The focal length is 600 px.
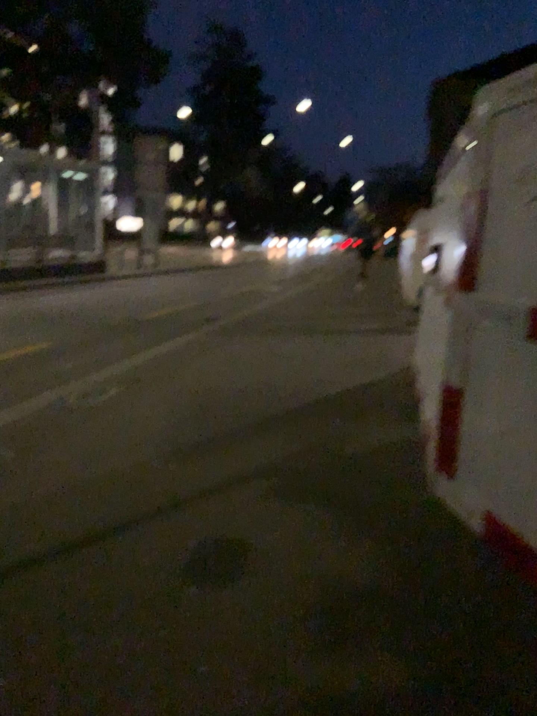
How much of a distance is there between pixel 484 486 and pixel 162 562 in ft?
5.09

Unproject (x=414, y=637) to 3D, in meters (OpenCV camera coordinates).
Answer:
(0.51, 1.00, 2.09)

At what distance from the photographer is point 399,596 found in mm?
2338

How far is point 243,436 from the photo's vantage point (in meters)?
4.13

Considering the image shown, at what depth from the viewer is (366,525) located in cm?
292

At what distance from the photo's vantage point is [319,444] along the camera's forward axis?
13.3 feet

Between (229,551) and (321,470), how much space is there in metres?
1.12

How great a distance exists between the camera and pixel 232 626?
2105 mm

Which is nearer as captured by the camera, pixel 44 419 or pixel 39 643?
pixel 39 643

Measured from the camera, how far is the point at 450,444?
330 cm

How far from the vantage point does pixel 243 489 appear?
10.7 ft

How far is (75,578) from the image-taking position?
2346 mm

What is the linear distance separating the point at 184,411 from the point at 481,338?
8.10ft

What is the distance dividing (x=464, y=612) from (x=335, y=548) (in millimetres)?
628

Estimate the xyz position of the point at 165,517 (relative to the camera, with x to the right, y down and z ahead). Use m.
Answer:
(-0.49, 0.80, 2.89)

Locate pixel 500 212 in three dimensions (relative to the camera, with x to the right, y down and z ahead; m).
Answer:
(1.10, -0.65, 2.85)

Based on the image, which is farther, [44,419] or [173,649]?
[44,419]

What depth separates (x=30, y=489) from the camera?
123 inches

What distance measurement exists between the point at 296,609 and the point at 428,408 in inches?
97.1

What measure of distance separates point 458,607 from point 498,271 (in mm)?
1501
